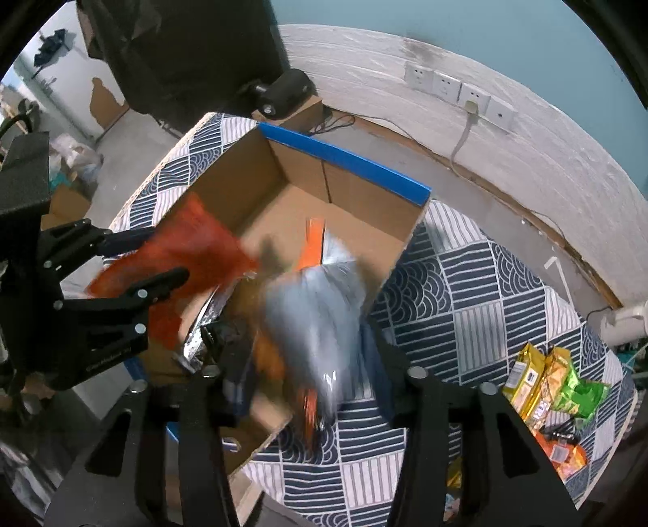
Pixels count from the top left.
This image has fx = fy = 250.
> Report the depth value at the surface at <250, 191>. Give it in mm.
323
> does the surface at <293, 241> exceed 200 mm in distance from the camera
yes
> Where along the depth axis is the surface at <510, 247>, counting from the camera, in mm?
602
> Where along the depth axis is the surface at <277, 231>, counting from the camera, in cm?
32.9
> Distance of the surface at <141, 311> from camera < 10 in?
yes
